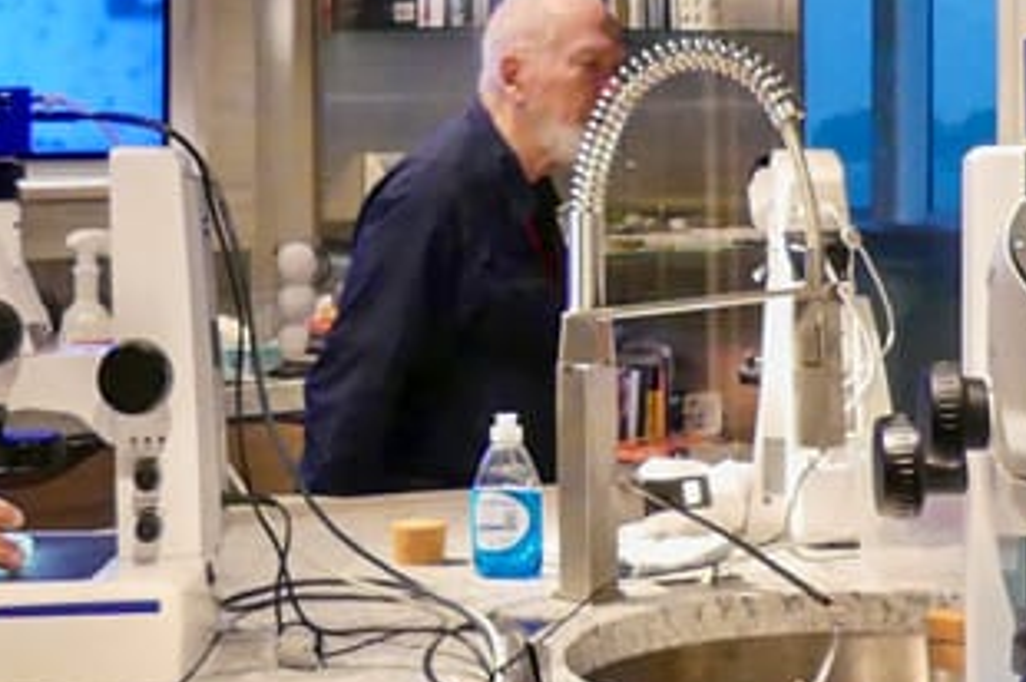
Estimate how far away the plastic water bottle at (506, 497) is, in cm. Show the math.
Endpoints: (507, 412), (506, 582)
True size ≈ 18.0 cm
Size in pixels = √((507 − 506)² + (582 − 412)²) = 170 px
Focal length ≈ 2400 px
Distance from the camera = focal length × true size ÷ size in pixels = 2400 × 18.0 ÷ 170 = 254.1 cm
